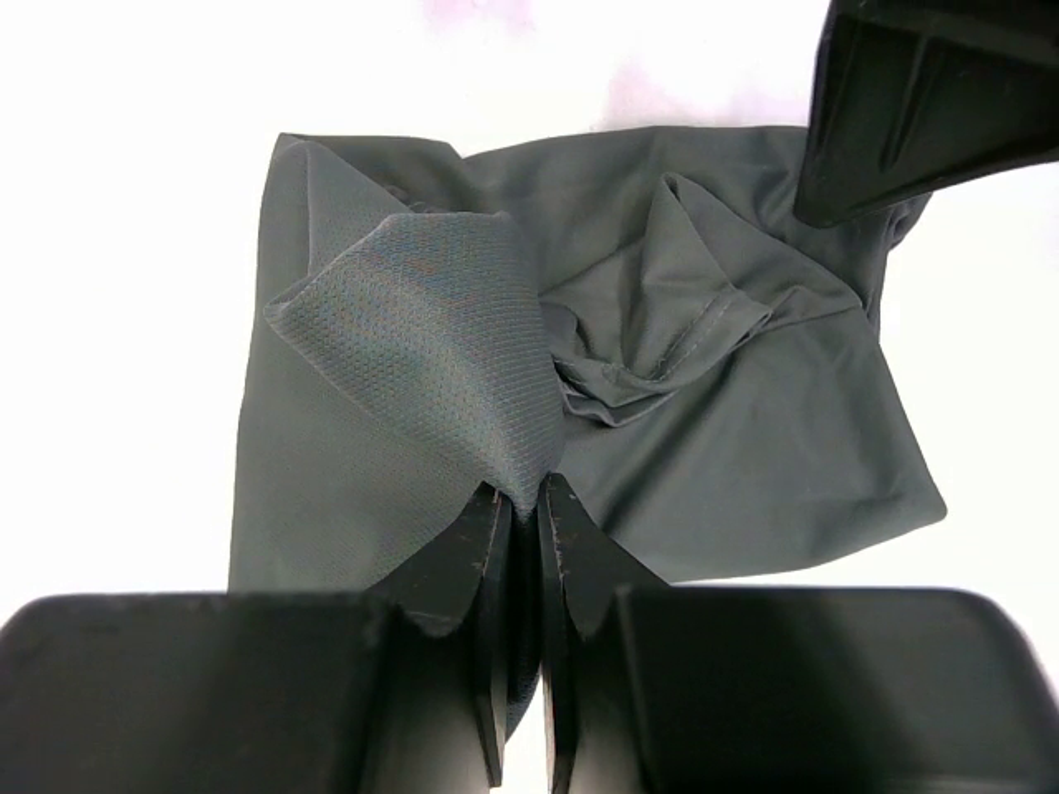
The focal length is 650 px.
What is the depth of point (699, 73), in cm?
25.0
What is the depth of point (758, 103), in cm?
25.5
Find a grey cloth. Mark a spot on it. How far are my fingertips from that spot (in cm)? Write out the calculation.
Where the fingertips would meet: at (523, 485), depth ≈ 14.9 cm
Grey cloth: at (626, 282), depth ≈ 24.1 cm
Forward = object depth - fingertip depth = 24.1 - 14.9 = 9.2 cm
Right of the fingertips ≈ 3.8 cm
Down from the fingertips ≈ -6.2 cm
Straight-line distance = √(forward² + right² + down²) = √(9.2² + 3.8² + (-6.2)²) = 11.7 cm
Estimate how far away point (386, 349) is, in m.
0.119
